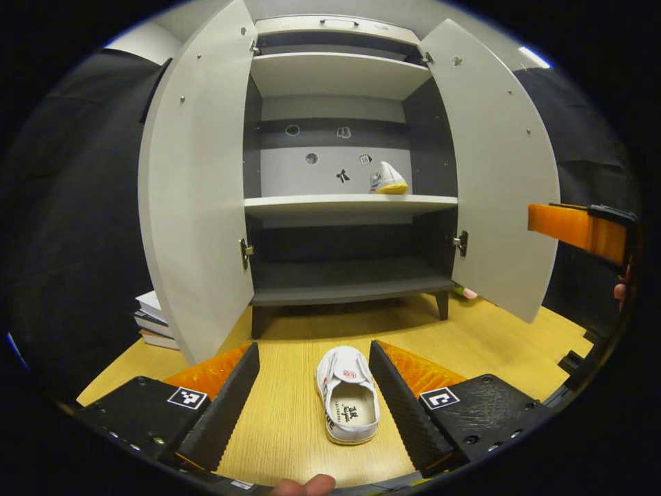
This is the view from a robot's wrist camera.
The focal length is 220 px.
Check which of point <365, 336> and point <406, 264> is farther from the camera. It would be point <406, 264>.
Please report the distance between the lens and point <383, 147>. Around 63.1 centimeters.
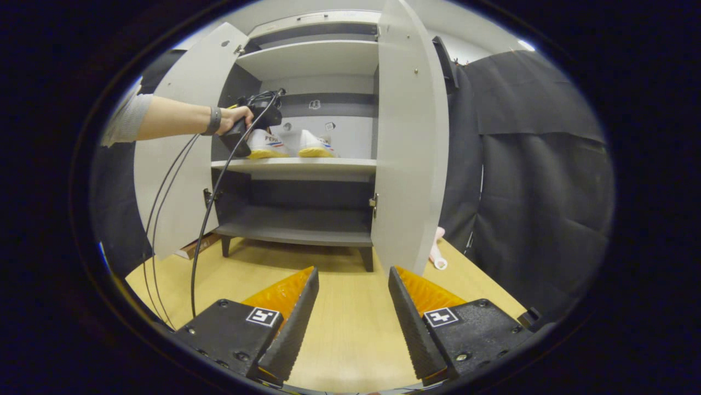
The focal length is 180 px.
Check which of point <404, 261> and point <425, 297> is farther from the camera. It would be point <404, 261>.
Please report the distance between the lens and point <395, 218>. Around 25.8 centimeters.
